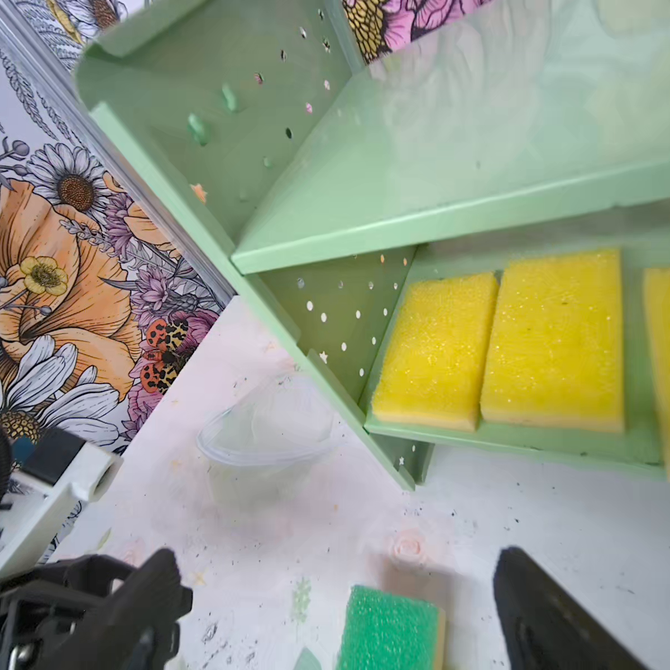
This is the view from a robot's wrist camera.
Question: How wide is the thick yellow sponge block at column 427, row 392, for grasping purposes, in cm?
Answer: 6.8 cm

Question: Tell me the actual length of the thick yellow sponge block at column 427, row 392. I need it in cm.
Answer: 10.8 cm

